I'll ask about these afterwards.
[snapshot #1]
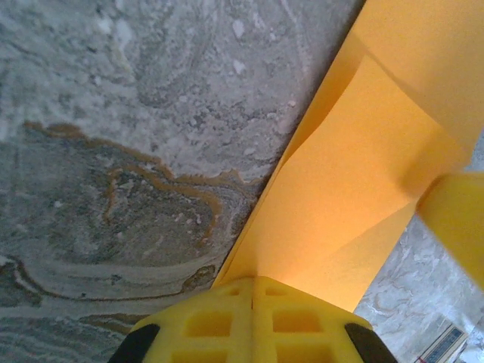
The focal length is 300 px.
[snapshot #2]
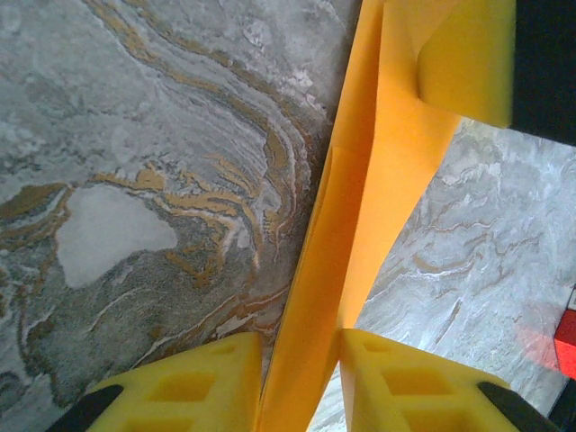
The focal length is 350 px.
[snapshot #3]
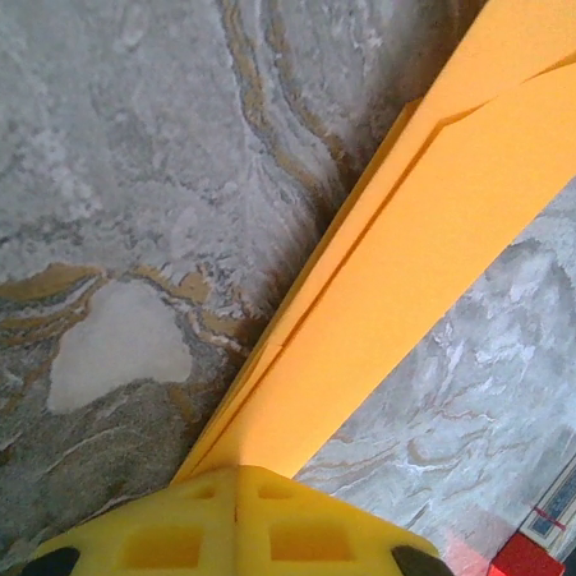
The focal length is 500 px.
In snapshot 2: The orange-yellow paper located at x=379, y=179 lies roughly 5.5 centimetres from the fingertips.
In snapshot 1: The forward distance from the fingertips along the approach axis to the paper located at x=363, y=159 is 1.8 centimetres.
